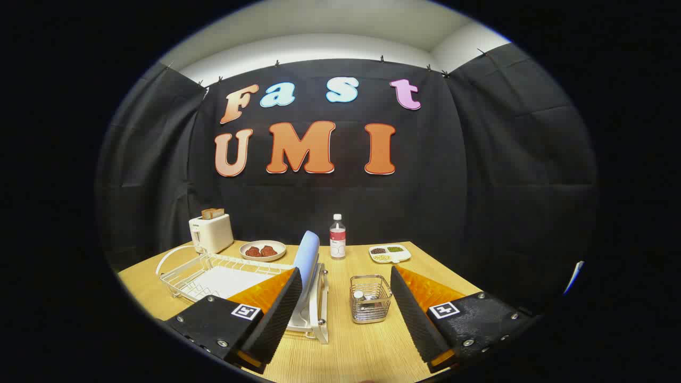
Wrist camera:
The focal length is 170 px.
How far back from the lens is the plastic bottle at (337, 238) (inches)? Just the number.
24.0
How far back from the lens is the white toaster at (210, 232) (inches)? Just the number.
20.5
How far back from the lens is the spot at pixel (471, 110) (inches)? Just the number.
26.2
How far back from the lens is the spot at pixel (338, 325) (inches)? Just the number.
9.7
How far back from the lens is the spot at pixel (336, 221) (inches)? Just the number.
25.1
